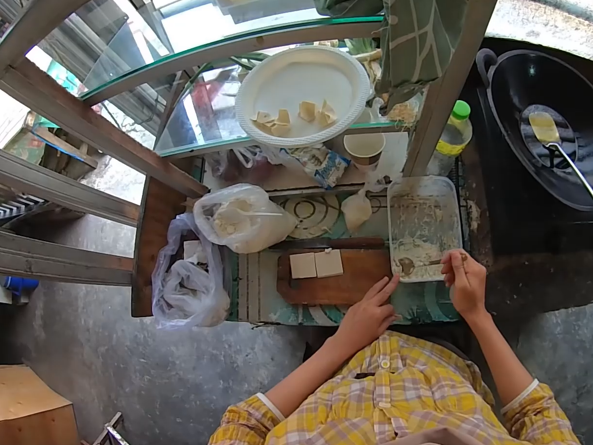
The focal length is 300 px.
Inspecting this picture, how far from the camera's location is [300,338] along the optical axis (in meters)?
1.29

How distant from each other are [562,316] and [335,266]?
147.0 centimetres

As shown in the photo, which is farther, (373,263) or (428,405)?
(373,263)

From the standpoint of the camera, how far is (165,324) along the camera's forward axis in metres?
0.49

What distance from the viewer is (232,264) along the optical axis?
2.124 ft

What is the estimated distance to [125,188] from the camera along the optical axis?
1.75 meters

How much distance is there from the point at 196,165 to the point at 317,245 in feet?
1.26

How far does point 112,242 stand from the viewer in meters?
1.70

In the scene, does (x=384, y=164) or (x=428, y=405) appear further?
(x=384, y=164)

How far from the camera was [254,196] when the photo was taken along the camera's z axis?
54.9 cm

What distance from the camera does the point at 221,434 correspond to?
0.969 ft

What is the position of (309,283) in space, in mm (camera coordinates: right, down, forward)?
(26, 124, 599)

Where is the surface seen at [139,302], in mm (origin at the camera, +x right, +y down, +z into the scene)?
(-321, 154, 526)

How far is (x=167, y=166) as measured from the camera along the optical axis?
0.49 meters

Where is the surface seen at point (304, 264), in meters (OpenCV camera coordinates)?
(0.016, 0.084, 0.604)

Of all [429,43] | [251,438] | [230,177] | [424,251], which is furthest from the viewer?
[230,177]

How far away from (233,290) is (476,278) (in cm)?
48.0

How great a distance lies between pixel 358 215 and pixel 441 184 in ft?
0.59

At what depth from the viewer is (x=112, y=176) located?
1804 mm

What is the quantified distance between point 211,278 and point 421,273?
0.41 m

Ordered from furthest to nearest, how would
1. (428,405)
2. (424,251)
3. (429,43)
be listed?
(424,251)
(428,405)
(429,43)

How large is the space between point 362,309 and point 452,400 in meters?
0.23

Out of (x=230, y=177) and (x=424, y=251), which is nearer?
(x=424, y=251)
